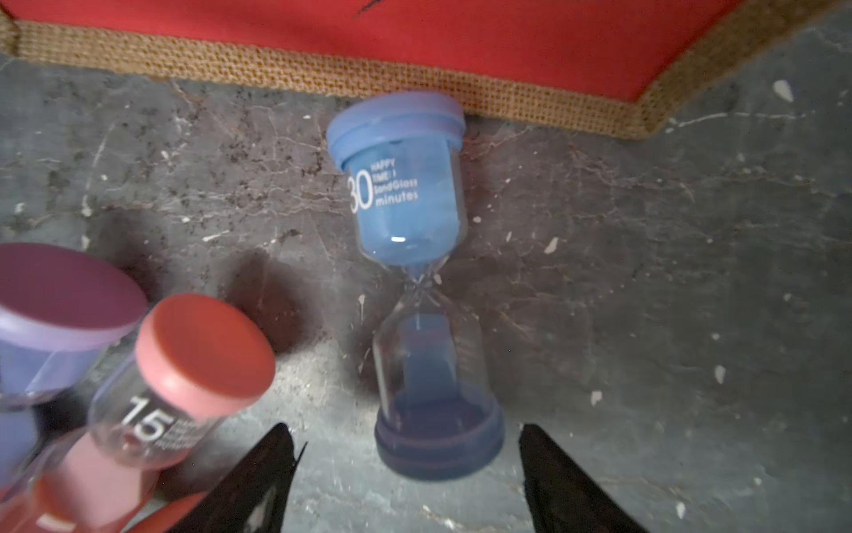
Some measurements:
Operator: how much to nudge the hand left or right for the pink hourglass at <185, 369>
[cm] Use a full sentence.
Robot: For the fingers to line up with the pink hourglass at <185, 369>, the hand should shift 6.5 centimeters left.
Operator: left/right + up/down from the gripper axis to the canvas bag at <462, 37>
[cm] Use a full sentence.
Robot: The sideways and vertical offset from the gripper's axis to the canvas bag at <462, 37> is 1.6 centimeters right and 10.8 centimeters up.
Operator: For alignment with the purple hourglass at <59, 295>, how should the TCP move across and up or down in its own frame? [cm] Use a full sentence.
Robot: In gripper coordinates, pointing the fingers straight at the purple hourglass at <59, 295> calls for a shift of 11.5 centimeters left and 3.7 centimeters up.
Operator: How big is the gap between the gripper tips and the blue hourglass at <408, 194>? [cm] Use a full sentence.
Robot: The gap between the jaw tips and the blue hourglass at <408, 194> is about 7.1 centimeters.
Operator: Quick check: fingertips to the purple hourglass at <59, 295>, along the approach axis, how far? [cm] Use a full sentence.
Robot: The fingertips would draw even with the purple hourglass at <59, 295> after a forward move of 1.9 centimeters.
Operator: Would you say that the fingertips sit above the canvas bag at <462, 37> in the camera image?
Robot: No.
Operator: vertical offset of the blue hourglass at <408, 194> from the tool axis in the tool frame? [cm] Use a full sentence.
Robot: The up/down move of the end effector in its own frame that lines it up with the blue hourglass at <408, 194> is 6.8 centimeters up.
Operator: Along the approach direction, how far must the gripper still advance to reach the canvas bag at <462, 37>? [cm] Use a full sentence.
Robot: In the pointing direction, the distance still to close between the jaws and the canvas bag at <462, 37> is 6.0 centimeters.
